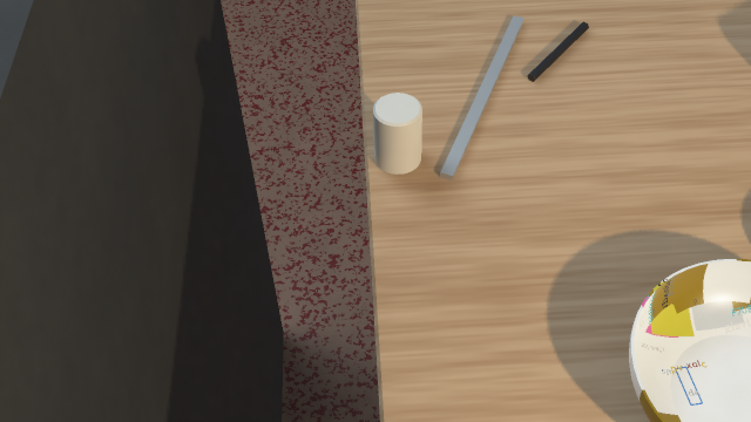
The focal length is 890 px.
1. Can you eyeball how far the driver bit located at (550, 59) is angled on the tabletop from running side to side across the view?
51°.
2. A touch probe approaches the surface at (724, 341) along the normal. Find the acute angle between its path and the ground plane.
90°.
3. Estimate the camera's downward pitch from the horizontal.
49°.
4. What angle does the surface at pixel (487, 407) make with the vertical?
90°.
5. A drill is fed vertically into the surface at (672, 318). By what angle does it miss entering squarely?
40°.
